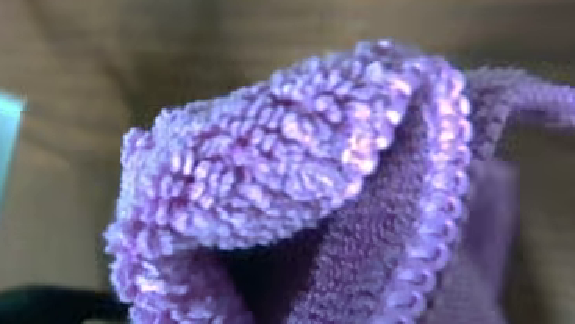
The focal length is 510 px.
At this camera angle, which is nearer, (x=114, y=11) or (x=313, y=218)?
(x=313, y=218)

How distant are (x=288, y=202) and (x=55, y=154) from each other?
0.223m

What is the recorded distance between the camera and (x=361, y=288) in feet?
0.245

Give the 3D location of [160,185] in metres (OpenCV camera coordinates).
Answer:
(-0.019, 0.004, 0.075)

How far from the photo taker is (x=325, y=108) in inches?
2.90

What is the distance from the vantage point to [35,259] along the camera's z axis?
10.06 inches

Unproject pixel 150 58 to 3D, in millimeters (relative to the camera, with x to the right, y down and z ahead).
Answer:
(-65, -49, 243)

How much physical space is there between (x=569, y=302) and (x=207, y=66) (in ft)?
0.544

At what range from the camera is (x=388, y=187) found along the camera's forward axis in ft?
0.256

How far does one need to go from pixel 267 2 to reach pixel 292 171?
0.162 metres

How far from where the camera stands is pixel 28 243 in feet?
0.851

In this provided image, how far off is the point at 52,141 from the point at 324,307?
229mm

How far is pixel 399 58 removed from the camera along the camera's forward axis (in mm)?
78

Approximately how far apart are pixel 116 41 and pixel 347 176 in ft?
0.701

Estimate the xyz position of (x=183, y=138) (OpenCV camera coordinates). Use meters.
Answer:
(-0.016, -0.004, 0.077)

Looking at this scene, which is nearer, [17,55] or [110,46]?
[110,46]

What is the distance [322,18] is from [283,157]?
147 millimetres

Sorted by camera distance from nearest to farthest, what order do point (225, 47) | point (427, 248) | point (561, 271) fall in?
1. point (427, 248)
2. point (561, 271)
3. point (225, 47)

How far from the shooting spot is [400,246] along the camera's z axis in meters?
0.074

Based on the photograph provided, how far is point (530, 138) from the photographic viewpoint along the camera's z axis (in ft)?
0.554

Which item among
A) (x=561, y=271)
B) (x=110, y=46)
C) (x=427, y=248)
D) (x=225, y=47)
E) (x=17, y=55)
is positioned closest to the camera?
(x=427, y=248)

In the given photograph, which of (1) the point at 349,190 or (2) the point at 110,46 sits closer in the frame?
(1) the point at 349,190

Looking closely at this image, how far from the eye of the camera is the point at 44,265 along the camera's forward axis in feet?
0.827
